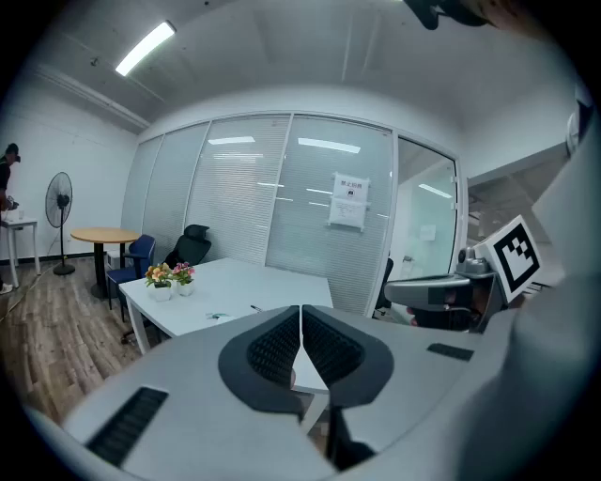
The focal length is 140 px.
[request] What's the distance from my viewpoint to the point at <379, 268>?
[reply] Roughly 120 centimeters from the viewpoint.
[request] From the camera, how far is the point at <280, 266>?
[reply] Its depth is about 130 centimeters.
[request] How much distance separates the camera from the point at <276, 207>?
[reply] About 130 centimeters.
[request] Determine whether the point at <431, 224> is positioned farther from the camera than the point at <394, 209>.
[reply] yes
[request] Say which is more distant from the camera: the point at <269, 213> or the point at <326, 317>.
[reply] That would be the point at <269, 213>.
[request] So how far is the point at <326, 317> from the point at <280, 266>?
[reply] They're about 125 centimeters apart.
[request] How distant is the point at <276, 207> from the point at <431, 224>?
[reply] About 206 centimeters, straight-line.
